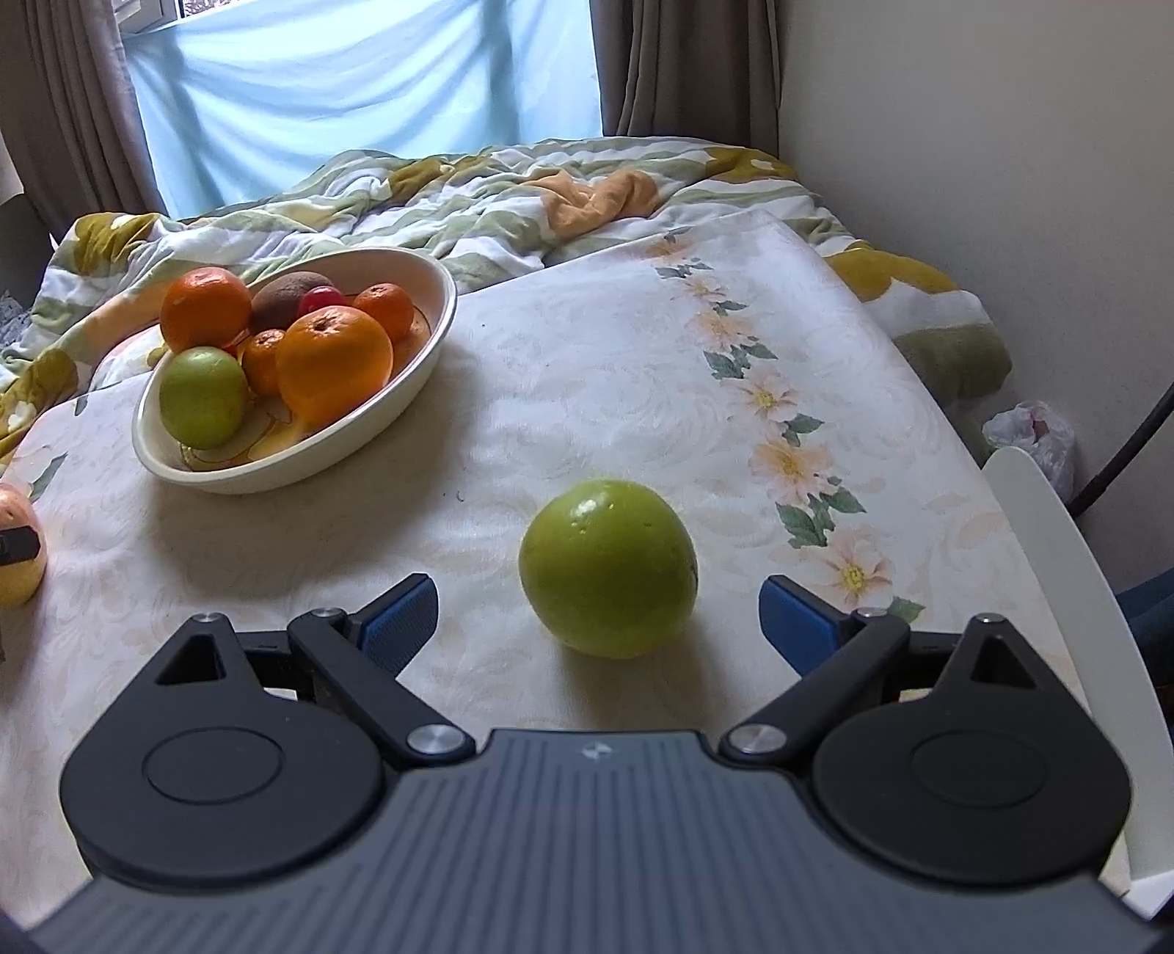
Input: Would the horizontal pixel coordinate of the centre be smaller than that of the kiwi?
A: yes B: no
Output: B
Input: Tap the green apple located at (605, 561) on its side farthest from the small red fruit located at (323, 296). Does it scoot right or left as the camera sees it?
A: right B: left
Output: B
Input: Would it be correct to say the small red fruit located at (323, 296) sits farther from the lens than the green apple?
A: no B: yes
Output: B
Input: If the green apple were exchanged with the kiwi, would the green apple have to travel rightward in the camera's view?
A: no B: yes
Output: A
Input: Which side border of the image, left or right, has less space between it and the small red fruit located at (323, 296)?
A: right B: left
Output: B
